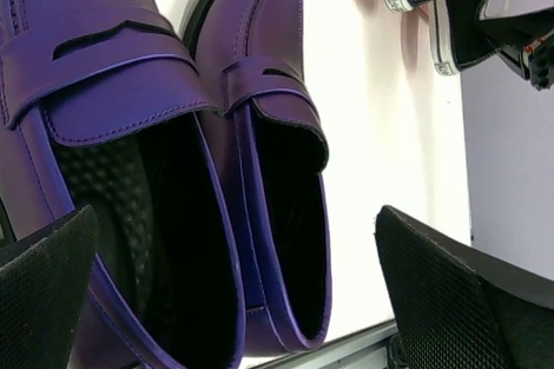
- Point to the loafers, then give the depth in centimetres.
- x=92, y=80, 19 centimetres
